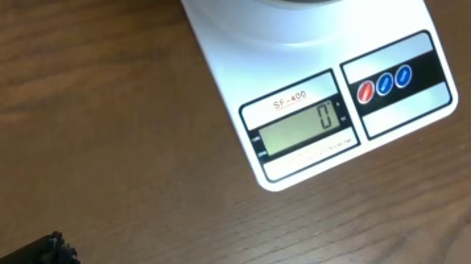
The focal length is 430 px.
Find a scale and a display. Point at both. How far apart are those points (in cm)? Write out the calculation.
Scale: pixel (334, 79), depth ≈ 28.6 cm
Display: pixel (313, 122), depth ≈ 28.5 cm
Offset across the image ≈ 3.1 cm
Depth offset = 28.6 - 28.5 = 0.1 cm
Straight-line distance = sqrt(offset across the image^2 + depth offset^2) = sqrt(3.1^2 + 0.1^2) = 3.1 cm
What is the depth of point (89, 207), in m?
0.284
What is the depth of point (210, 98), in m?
0.297
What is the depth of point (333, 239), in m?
0.299
